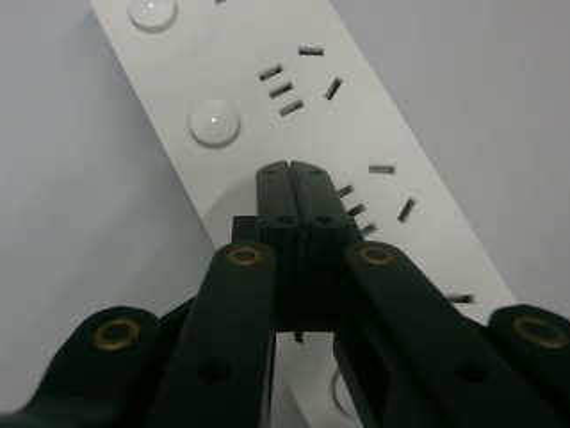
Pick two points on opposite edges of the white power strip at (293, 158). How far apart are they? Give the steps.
Actual size ≈ 6.6 cm
Edges: (201, 215), (389, 99)
Size in the image = √((389 - 201)² + (215 - 99)²) = 221 px
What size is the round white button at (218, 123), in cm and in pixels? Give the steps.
Actual size ≈ 1.4 cm
Edges: (189, 123), (239, 123)
Size in the image = 239 - 189 = 50 px
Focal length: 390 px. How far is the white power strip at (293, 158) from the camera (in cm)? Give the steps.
Distance = focal length · actual size / size in the image = 390 · 6.6 / 221 = 11.6 cm
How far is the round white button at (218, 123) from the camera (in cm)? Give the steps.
Distance = focal length · actual size / size in the image = 390 · 1.4 / 50 = 10.9 cm
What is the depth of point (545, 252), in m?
0.138
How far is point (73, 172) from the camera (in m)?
0.141
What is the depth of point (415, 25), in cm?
15.4
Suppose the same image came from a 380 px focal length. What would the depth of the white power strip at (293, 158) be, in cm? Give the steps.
Distance = focal length · actual size / size in the image = 380 · 6.6 / 221 = 11.3 cm
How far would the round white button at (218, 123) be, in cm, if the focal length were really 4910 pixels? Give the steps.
Distance = focal length · actual size / size in the image = 4910 · 1.4 / 50 = 137.5 cm
